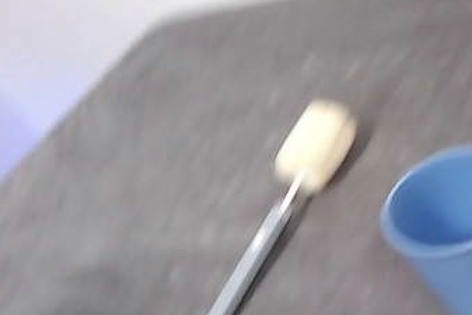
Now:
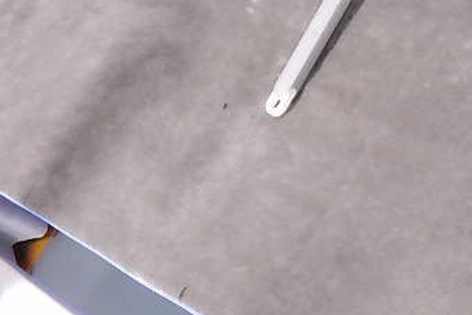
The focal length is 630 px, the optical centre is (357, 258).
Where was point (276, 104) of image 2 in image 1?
out of view
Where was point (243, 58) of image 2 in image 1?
out of view
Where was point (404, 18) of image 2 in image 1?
[310, 275]
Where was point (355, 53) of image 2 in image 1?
[267, 308]
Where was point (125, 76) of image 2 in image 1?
out of view
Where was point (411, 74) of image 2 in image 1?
out of view
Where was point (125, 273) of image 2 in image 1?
out of view
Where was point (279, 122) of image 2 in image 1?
out of view
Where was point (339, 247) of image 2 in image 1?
out of view
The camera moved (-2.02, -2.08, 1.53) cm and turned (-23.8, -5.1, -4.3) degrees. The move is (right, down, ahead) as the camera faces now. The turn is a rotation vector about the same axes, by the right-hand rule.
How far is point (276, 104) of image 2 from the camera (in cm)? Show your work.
In image 1: out of view, so can't triangulate
Depth ≈ 48.3 cm
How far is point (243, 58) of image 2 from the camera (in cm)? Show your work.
In image 1: out of view, so can't triangulate
Depth ≈ 52.0 cm
